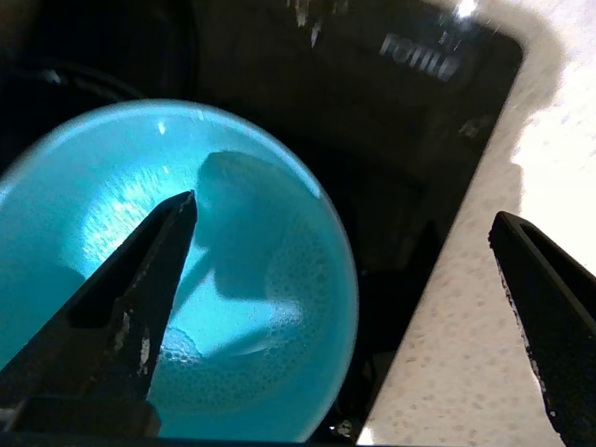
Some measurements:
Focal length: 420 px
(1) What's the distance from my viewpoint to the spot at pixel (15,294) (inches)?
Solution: Roughly 5.3 in from the viewpoint.
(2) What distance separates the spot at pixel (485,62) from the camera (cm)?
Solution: 17.0 cm, roughly.
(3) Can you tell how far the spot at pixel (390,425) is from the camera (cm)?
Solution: It's 16.7 cm away.
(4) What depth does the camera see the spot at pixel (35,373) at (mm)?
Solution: Somewhere near 67 mm.
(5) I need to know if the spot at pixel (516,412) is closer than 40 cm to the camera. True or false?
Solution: true
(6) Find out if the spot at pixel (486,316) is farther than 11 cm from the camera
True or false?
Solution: true
